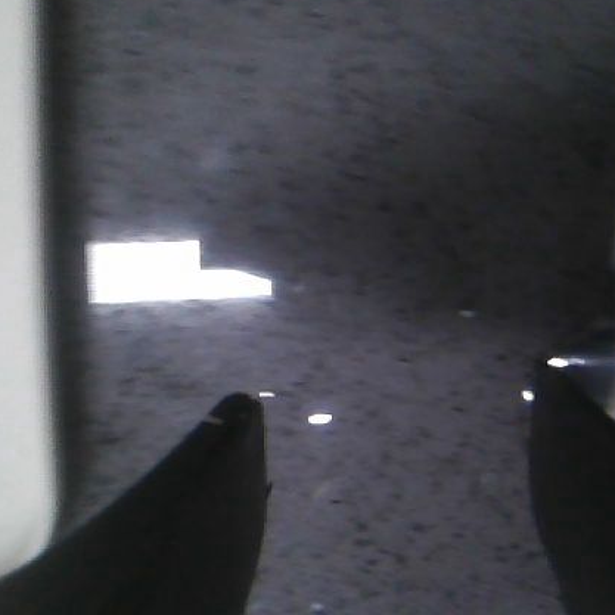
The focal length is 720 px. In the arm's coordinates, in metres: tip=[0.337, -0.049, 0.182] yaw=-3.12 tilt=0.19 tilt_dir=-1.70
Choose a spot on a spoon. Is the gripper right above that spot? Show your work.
Spoon: at (614, 363)
Spot straight below the gripper: (395, 323)
Offset right in the image ≈ 0.057 m
Offset up in the image ≈ -0.013 m
Image right, in the arm's axes = (cos(yaw), sin(yaw)) = (cos(-3.12), sin(-3.12)) = (-1.000, -0.022)
Image up, in the arm's axes = (-sin(yaw), cos(yaw)) = (0.022, -1.000)
Move = offset right × image right + offset up × image up = 0.057 × (-1.000, -0.022) + (-0.013) × (0.022, -1.000) = (-0.057, 0.012) m
New position = tip + move = (0.337, -0.049) + (-0.057, 0.012) = (0.280, -0.037) m
Distance to move = √((-0.057)² + 0.012²) = 0.058 m
Lined up (within 0.02 m)? 0.058 ≥ 0.02, so no
